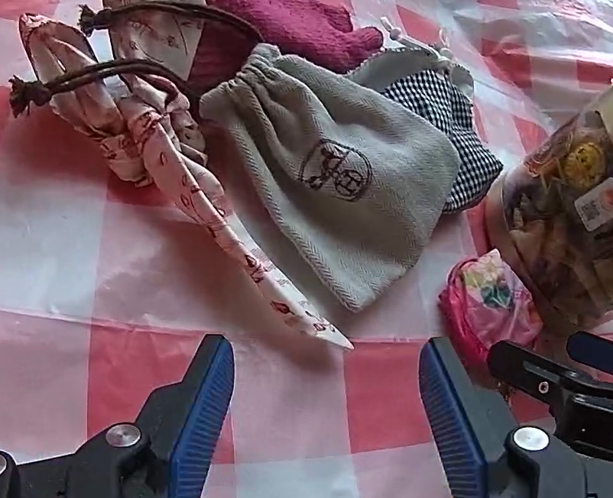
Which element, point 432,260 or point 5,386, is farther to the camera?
point 432,260

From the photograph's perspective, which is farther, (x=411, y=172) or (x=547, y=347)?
(x=547, y=347)

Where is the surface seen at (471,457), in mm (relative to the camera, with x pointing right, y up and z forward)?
(29, -38, 75)

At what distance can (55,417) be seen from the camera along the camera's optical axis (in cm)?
14.7

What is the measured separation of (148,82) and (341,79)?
9.6cm

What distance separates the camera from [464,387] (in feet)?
0.30

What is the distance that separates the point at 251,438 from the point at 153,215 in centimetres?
10.4

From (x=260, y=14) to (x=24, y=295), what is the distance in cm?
17.6

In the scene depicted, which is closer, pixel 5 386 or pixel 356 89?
pixel 5 386

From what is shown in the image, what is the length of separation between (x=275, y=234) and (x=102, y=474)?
16.2 cm

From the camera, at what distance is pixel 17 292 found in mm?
159

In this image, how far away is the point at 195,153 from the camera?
0.21 m

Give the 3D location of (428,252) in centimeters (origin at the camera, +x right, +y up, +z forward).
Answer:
(7.1, -0.2, 27.0)

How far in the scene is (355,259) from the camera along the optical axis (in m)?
0.22

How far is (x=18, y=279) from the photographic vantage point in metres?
0.16

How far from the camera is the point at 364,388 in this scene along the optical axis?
213 mm

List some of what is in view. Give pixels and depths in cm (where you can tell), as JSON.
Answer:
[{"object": "grey drawstring pouch", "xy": [332, 176], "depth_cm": 21.7}, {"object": "pink patterned fabric bag", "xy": [149, 123], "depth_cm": 18.4}, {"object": "houndstooth pouch", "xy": [462, 142]}, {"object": "round pink coin purse", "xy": [485, 310], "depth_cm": 24.1}, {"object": "checked tablecloth", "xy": [42, 260], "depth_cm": 17.0}]

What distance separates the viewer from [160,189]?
7.58 inches
